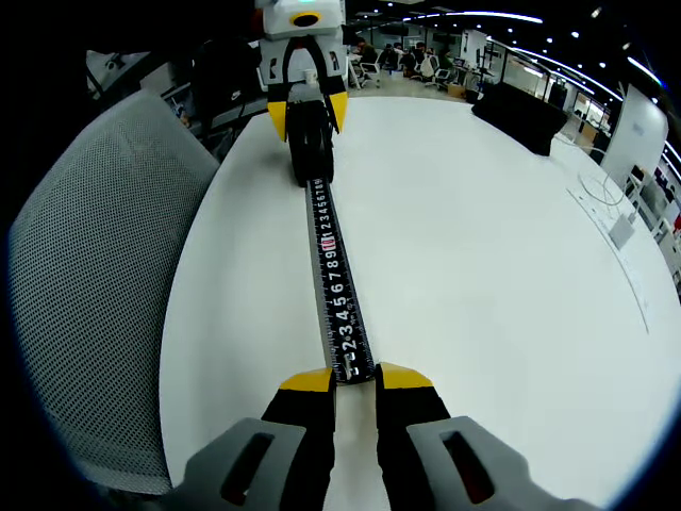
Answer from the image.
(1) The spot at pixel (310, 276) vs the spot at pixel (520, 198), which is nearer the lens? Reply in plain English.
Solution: It's the spot at pixel (310, 276).
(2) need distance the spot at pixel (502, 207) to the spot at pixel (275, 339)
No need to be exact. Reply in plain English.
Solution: Somewhere around 0.26 m.
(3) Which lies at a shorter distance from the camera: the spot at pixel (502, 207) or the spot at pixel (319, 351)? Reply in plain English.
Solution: It's the spot at pixel (319, 351).
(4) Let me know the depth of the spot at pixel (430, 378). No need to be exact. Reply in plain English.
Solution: It's about 0.12 m away.
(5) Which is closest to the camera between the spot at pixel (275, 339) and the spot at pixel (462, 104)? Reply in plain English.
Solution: The spot at pixel (275, 339), it seems.
